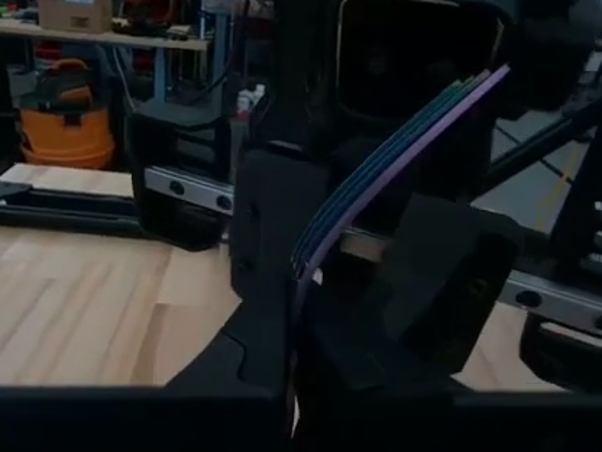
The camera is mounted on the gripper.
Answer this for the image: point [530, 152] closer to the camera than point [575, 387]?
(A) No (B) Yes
A
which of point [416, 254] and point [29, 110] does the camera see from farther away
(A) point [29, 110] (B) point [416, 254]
A
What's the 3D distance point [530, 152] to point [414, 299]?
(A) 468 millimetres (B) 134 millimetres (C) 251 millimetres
A
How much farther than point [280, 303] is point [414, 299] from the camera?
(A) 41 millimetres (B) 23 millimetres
A
